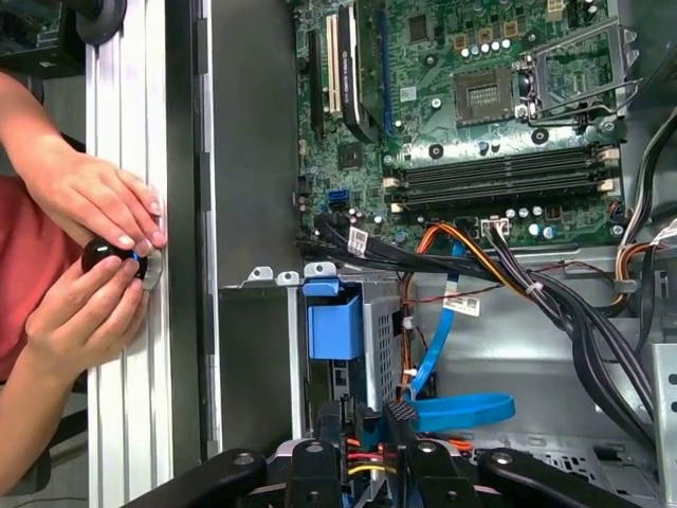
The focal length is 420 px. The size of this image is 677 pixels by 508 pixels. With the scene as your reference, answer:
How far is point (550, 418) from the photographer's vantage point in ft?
1.020

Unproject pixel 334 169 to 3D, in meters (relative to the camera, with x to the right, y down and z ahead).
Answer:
(-0.001, -0.077, 0.363)

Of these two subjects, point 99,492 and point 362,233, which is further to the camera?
point 99,492

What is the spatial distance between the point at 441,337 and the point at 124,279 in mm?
314

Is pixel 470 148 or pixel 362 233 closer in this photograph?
pixel 362 233

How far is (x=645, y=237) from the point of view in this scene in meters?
0.283

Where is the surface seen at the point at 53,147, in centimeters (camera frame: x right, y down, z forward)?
(-30.9, -12.1, 45.4)

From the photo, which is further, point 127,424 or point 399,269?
point 127,424

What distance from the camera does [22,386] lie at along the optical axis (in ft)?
1.516

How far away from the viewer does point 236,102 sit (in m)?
0.261

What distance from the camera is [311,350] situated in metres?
0.209

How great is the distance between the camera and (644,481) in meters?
0.259

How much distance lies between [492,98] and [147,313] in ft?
1.307

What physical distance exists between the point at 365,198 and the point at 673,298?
21.5 cm

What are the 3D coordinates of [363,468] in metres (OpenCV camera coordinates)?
(0.013, 0.100, 0.199)

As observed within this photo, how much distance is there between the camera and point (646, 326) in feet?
0.722

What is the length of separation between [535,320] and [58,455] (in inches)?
57.46

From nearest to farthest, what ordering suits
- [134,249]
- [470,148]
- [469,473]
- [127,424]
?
1. [469,473]
2. [470,148]
3. [134,249]
4. [127,424]

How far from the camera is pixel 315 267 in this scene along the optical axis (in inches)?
8.31

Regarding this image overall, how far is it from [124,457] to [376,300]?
1.301ft

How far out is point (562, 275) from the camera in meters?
0.304

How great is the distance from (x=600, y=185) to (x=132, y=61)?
0.494 m

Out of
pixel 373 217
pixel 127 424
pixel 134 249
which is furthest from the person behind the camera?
pixel 127 424
